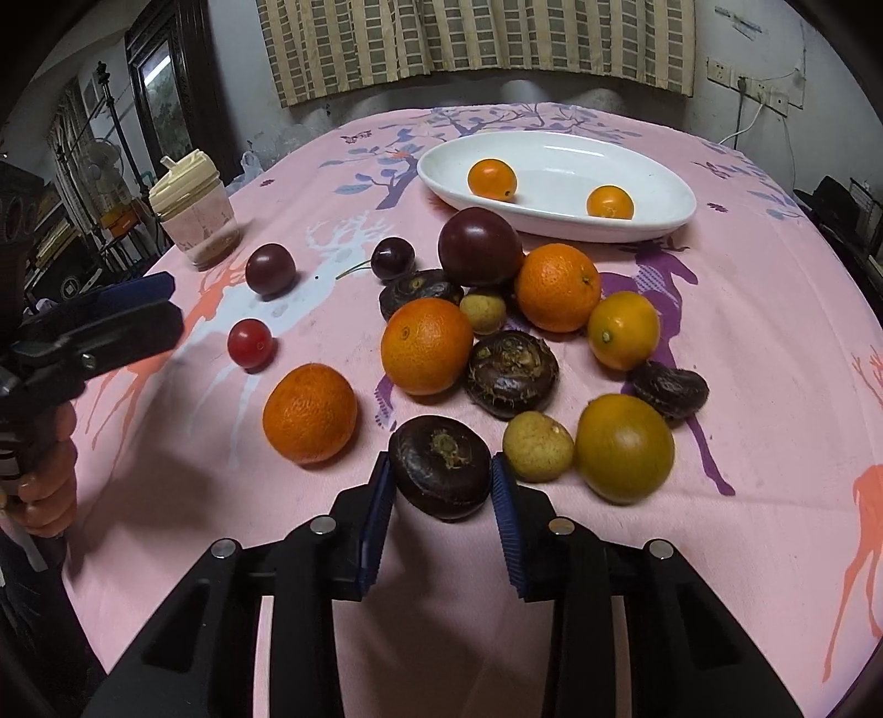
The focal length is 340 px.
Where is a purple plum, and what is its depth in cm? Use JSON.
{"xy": [479, 246], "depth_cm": 14.7}
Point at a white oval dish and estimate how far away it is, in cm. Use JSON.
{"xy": [652, 166], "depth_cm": 25.8}
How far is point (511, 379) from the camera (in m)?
0.135
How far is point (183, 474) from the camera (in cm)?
14.5
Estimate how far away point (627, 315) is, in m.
0.130
